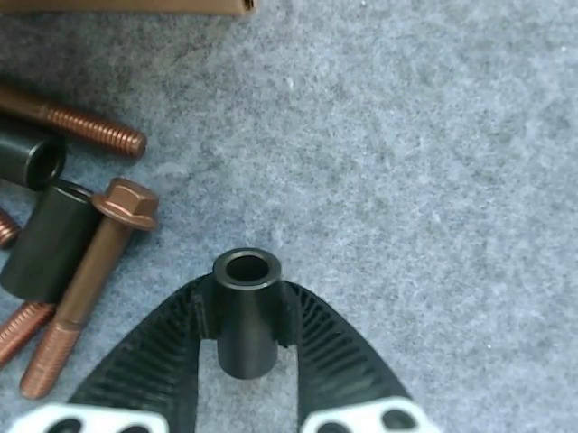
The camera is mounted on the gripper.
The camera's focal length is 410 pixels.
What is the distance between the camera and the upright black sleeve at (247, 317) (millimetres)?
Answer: 106 mm
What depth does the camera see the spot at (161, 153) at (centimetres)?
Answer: 13.0 cm
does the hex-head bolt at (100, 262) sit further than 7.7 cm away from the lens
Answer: yep
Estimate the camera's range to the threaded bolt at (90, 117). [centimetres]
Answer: 12.1 cm
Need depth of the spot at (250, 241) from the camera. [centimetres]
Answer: 13.3 cm
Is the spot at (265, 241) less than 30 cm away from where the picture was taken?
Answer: yep
